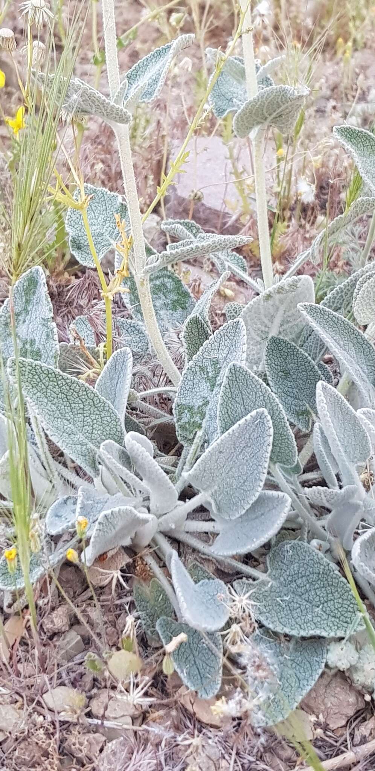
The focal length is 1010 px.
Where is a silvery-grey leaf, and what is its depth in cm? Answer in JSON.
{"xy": [207, 378], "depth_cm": 74.3}
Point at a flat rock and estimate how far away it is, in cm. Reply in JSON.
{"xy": [333, 700], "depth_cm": 67.4}
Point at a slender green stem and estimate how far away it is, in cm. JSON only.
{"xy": [102, 283], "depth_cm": 72.2}
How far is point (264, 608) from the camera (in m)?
0.678
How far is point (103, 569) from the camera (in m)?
0.709
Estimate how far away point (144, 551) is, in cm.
71.9
